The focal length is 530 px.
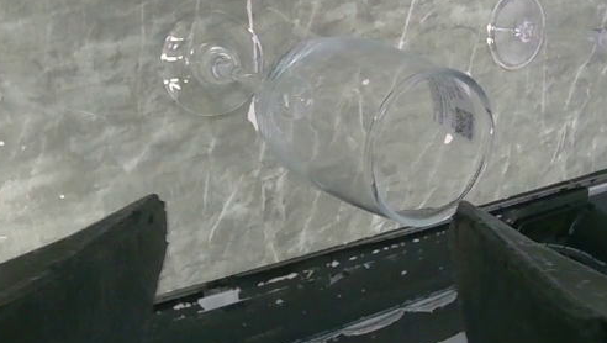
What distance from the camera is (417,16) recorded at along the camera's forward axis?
39.7 cm

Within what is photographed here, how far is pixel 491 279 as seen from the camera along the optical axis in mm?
111

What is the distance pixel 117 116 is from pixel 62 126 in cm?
3.0

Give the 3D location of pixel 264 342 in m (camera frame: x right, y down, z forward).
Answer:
(-0.029, 0.130, 0.415)

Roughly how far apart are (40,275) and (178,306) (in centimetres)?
29.5

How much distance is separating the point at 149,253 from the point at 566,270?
96 mm

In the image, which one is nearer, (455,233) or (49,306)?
(49,306)

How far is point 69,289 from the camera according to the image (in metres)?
0.10

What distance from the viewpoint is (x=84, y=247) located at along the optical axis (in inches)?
4.11

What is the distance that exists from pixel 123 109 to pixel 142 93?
0.01m

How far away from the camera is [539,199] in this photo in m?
0.52

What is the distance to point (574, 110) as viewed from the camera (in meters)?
0.51

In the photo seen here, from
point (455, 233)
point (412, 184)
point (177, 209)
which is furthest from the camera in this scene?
point (412, 184)

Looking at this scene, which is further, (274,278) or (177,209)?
(274,278)

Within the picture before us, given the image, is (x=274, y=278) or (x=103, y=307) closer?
(x=103, y=307)

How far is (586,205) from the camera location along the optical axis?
0.55 m

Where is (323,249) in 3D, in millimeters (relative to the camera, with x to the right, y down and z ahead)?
(17, 61, 424)

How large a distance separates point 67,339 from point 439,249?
1.363 feet

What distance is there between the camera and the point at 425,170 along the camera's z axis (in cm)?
44.0

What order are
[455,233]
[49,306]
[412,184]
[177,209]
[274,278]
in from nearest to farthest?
[49,306] < [455,233] < [177,209] < [274,278] < [412,184]

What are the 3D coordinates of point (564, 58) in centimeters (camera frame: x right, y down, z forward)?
(24.8, -10.7, 48.7)

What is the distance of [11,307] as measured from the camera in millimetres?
80

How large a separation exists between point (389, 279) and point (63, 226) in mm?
260
